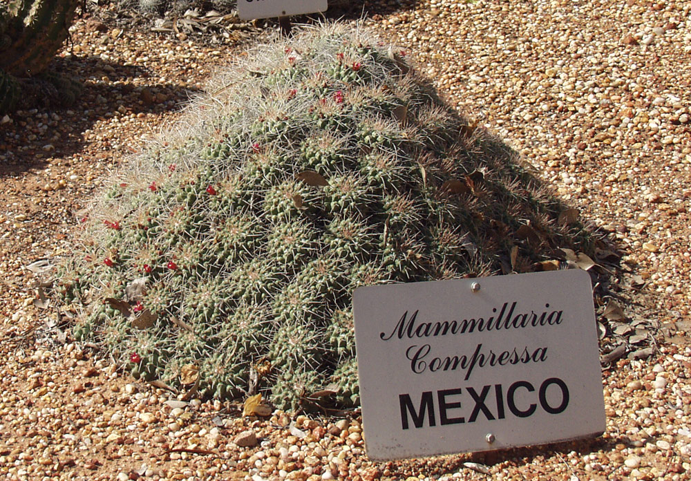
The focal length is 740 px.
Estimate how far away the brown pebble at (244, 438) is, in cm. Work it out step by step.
Opposite edges: (233, 440), (257, 440)
Actual span ≈ 9.0 cm
Span in pixels = 257 − 233 = 24 px
Depth = focal length × actual span ÷ span in pixels = 740 × 9.0 ÷ 24 = 277.5 cm
